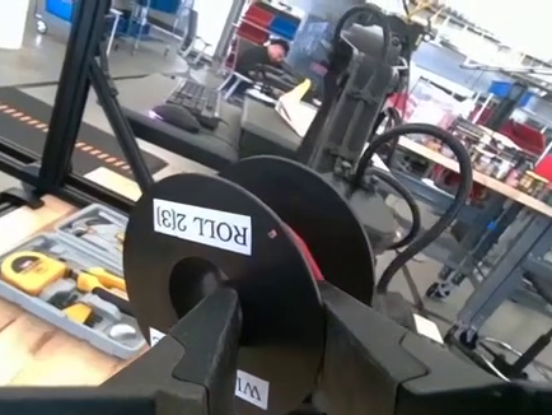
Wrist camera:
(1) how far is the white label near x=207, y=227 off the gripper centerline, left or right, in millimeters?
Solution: For the white label near x=207, y=227: 18 mm left.
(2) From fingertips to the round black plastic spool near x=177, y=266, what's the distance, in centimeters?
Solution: 2.8 cm from the fingertips.
